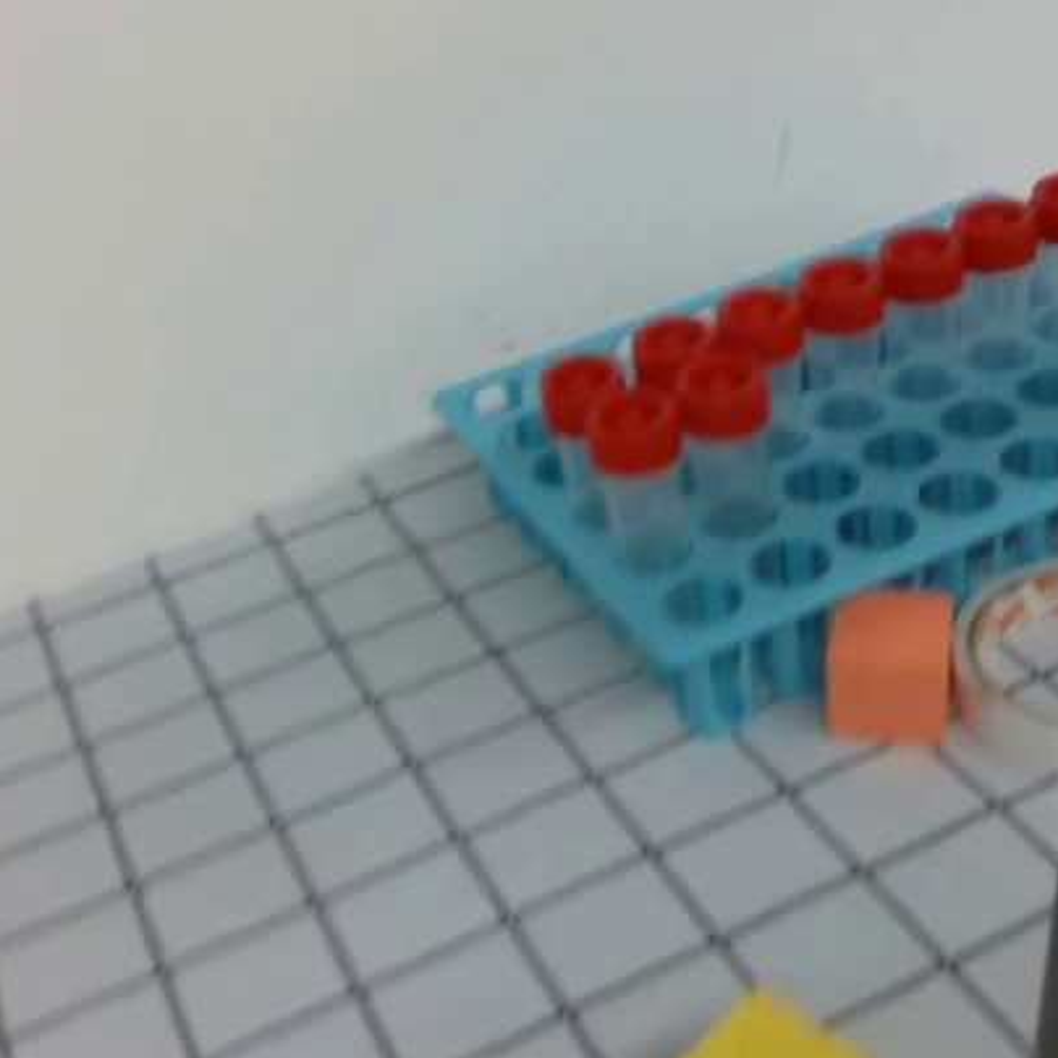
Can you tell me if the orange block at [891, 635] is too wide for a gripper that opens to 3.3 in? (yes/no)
no

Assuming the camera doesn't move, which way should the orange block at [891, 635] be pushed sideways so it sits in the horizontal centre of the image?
left

